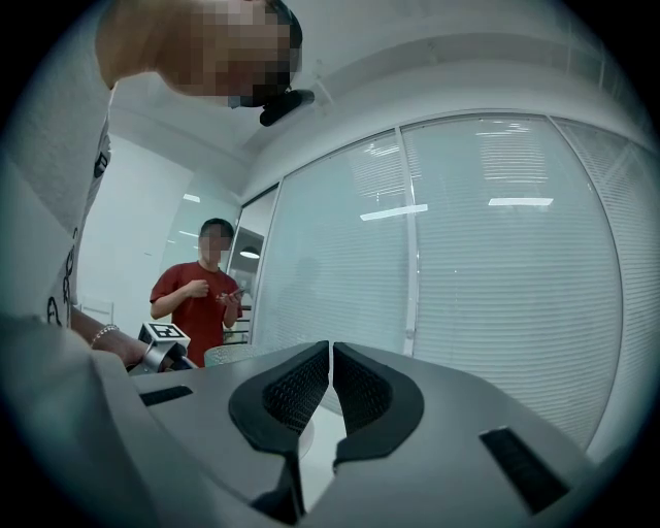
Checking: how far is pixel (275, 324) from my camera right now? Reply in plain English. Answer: The distance between the lens and pixel (275, 324) is 96.6 cm.
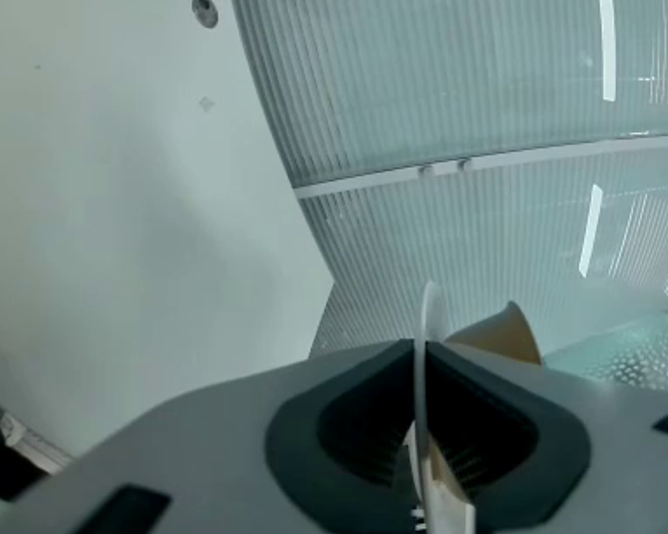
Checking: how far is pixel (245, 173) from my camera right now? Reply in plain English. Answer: The distance between the lens and pixel (245, 173) is 49.5 cm.
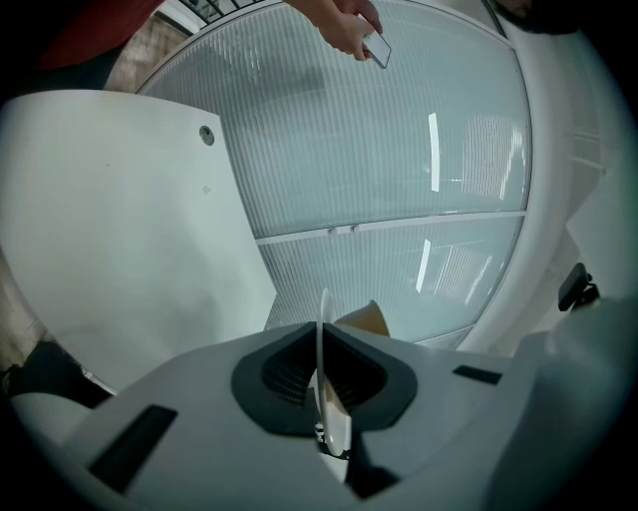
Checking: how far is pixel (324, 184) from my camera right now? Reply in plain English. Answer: The distance between the lens and pixel (324, 184) is 55.5 cm.
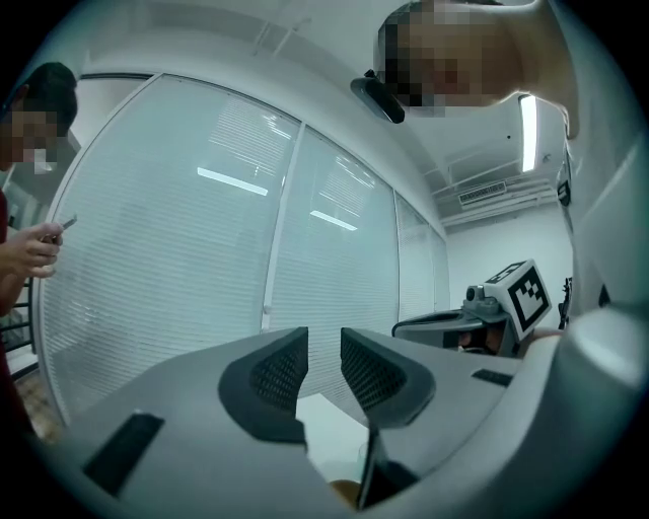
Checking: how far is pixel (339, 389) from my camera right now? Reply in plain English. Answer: The distance between the lens and pixel (339, 389) is 73.7 cm.
